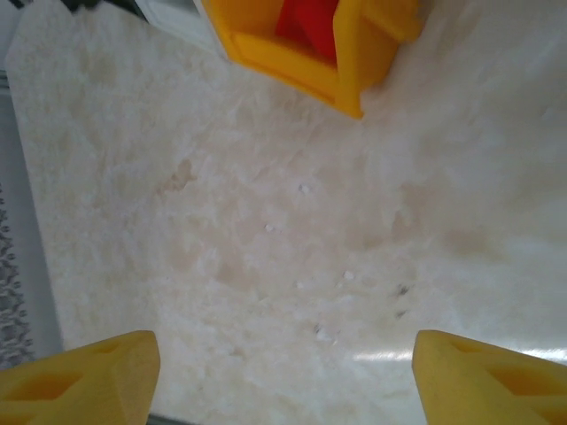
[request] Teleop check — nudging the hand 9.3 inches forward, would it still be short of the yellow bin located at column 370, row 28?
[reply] Nope
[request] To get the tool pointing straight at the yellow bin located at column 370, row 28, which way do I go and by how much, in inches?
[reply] 1.7 to the right / 3.2 up
